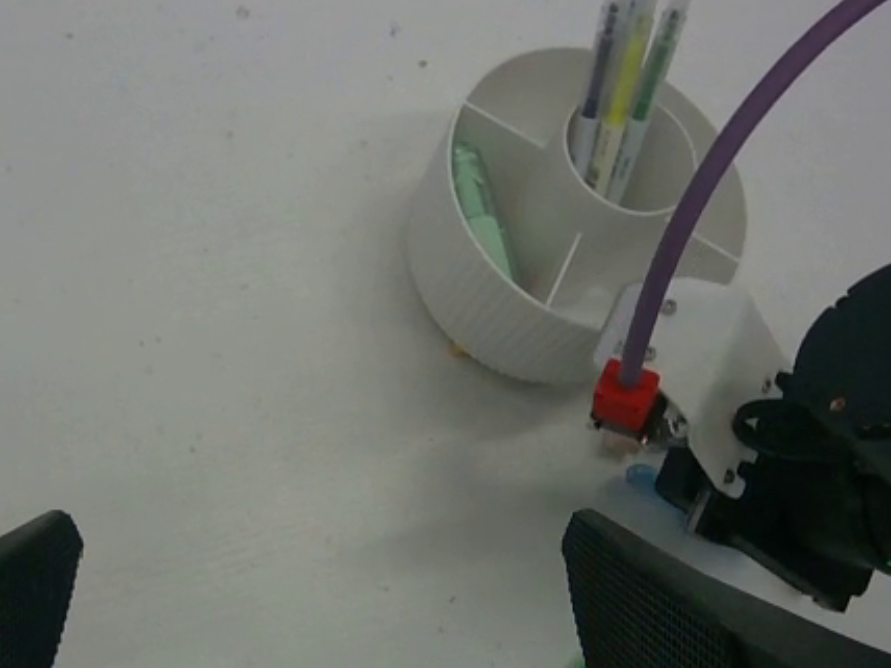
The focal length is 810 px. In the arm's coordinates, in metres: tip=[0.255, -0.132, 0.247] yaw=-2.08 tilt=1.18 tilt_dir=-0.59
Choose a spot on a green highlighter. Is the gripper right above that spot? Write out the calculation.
Green highlighter: at (465, 159)
Going straight down, the gripper lands at: (233, 653)
Gap right in the picture ≈ 0.091 m
Gap up in the picture ≈ 0.213 m
Picture right, in the arm's axes = (cos(yaw), sin(yaw)) = (cos(-2.08), sin(-2.08)) = (-0.487, -0.873)
Picture up, in the arm's axes = (-sin(yaw), cos(yaw)) = (0.873, -0.487)
Move = gap right * picture right + gap up * picture up = 0.091 * (-0.487, -0.873) + 0.213 * (0.873, -0.487) = (0.142, -0.183) m
New position = tip + move = (0.255, -0.132) + (0.142, -0.183) = (0.397, -0.315) m
Length of the move = sqrt(0.142^2 + (-0.183)^2) = 0.232 m
Lined up (within 0.02 m)? 0.232 >= 0.02, so no
